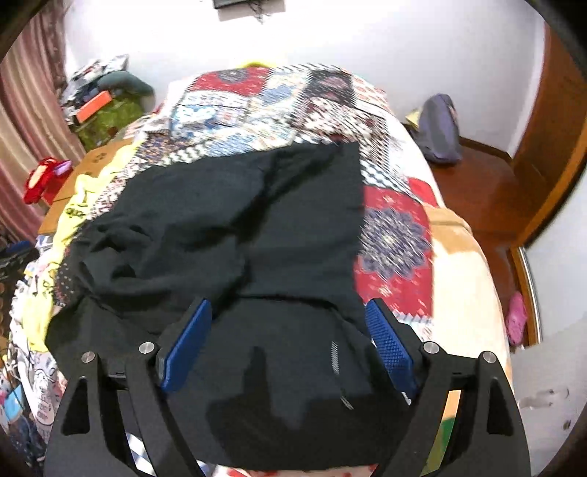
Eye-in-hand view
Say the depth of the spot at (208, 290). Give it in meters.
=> Roughly 0.207 m
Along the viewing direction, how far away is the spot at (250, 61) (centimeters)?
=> Roughly 107.1 cm
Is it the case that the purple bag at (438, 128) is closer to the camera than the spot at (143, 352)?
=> No
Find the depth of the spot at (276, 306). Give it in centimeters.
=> Roughly 22.2 cm
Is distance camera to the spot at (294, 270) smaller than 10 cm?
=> No
